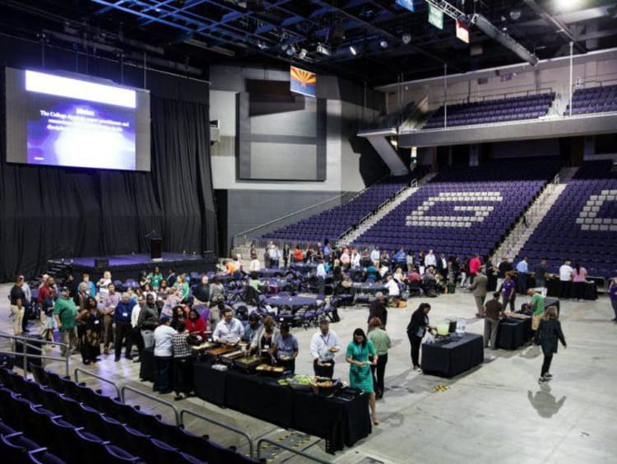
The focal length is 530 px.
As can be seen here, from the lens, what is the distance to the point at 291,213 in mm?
30359

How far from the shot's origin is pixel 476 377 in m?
9.22

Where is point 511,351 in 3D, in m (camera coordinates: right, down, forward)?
(4.16, 2.46, 10.82)

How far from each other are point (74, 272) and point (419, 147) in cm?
2339

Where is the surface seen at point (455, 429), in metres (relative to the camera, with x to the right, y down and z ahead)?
(1.93, 2.60, 6.92)

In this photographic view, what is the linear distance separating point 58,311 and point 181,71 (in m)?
20.1

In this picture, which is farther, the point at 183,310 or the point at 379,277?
the point at 379,277

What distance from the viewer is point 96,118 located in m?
21.8

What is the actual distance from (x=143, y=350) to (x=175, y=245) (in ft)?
58.7

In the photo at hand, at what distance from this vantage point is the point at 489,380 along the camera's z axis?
9.02 meters

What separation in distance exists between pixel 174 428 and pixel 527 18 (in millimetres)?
24630

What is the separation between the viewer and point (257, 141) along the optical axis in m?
29.3

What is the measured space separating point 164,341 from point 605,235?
18093 mm

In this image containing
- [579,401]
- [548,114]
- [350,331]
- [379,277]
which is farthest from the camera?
[548,114]

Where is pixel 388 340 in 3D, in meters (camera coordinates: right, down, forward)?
(1.22, 1.64, 8.00)

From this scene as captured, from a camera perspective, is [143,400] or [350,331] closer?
[143,400]

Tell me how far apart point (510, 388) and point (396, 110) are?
85.6ft

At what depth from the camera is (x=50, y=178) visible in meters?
21.9

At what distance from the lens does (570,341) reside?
11.7 m

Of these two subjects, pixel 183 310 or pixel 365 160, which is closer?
pixel 183 310

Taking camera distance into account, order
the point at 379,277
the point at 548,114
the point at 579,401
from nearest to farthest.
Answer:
the point at 579,401, the point at 379,277, the point at 548,114

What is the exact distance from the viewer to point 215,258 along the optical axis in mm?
21703

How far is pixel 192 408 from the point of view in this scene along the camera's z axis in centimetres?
781
